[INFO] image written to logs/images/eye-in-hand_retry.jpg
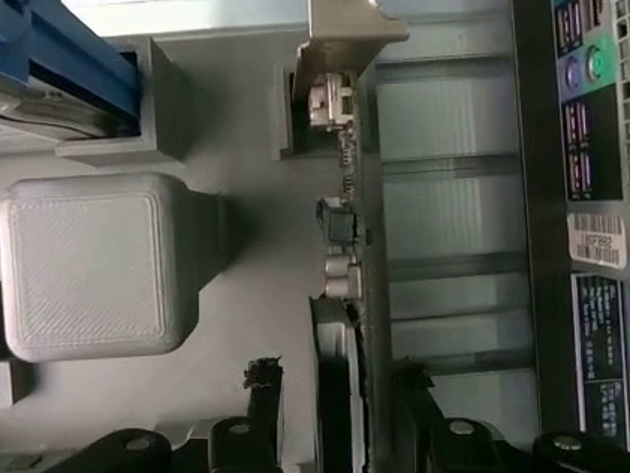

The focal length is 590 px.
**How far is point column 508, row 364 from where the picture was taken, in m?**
0.241

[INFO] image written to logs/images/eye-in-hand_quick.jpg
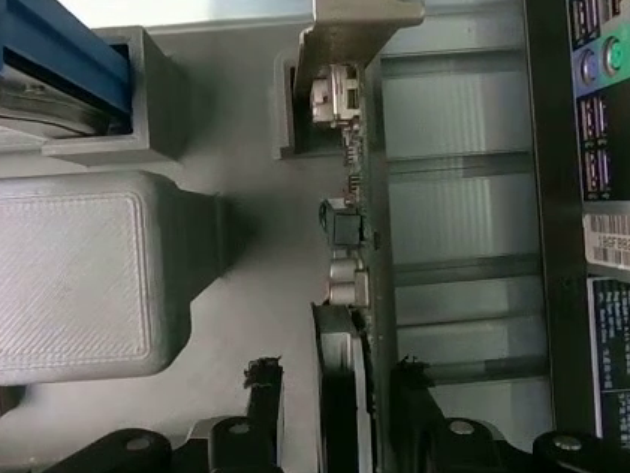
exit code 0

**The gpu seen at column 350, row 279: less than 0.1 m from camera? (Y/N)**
N

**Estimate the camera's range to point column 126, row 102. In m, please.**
0.174

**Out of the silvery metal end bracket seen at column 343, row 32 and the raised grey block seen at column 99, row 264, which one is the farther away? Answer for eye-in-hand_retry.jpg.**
silvery metal end bracket

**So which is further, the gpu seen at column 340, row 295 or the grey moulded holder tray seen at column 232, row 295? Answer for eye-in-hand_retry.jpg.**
grey moulded holder tray

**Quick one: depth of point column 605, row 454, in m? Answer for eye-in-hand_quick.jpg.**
0.099

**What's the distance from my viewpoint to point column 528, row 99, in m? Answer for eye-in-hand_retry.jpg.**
0.222

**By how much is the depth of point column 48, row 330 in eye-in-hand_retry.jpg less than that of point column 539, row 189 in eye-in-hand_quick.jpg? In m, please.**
0.125

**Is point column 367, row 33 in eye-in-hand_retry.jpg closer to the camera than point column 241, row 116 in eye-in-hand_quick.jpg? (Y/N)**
Y

